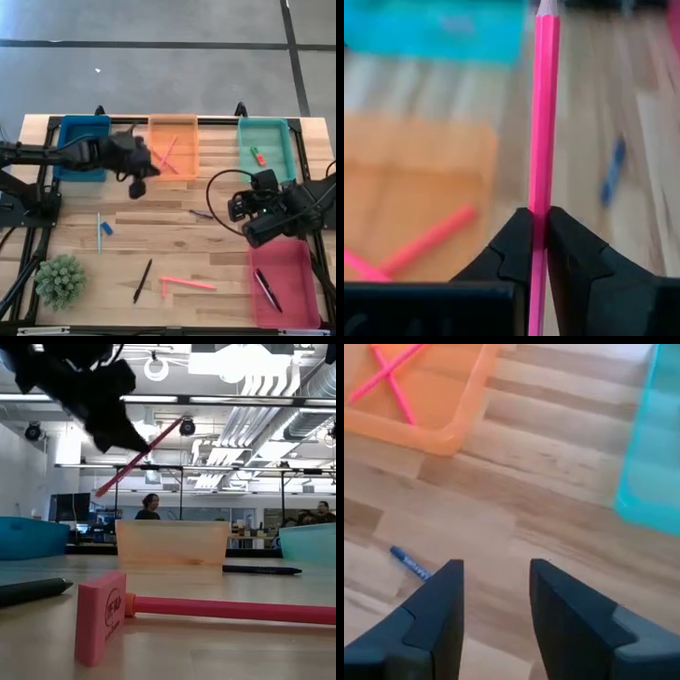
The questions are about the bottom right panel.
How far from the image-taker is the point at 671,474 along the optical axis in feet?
1.280

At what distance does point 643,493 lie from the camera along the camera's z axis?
384mm

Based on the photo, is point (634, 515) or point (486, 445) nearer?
point (634, 515)

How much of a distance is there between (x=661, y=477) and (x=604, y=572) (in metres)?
0.115

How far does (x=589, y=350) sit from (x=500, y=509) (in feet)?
0.731

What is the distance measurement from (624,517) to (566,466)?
0.078 meters

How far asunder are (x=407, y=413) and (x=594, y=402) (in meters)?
0.212

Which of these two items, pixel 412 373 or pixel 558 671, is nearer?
pixel 558 671

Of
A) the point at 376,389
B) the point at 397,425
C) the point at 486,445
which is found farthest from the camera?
the point at 376,389

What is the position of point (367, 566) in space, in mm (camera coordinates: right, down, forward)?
(-150, 57, 362)

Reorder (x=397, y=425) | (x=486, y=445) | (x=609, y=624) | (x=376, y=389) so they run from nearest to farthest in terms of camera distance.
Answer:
(x=609, y=624) → (x=397, y=425) → (x=486, y=445) → (x=376, y=389)

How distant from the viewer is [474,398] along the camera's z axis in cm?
39.2

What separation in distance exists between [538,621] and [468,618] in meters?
0.261

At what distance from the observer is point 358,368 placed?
444 millimetres

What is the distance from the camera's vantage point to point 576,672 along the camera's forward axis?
2.99 inches

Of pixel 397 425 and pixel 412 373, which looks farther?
pixel 412 373

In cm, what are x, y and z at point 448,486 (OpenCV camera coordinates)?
(-7.0, -2.7, 39.0)

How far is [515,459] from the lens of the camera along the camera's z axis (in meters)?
0.399

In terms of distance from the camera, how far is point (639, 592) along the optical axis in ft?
1.152

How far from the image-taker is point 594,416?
0.414 m

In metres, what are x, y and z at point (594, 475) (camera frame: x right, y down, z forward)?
(0.084, -0.038, 0.391)

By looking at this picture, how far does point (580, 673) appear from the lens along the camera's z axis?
0.074 m
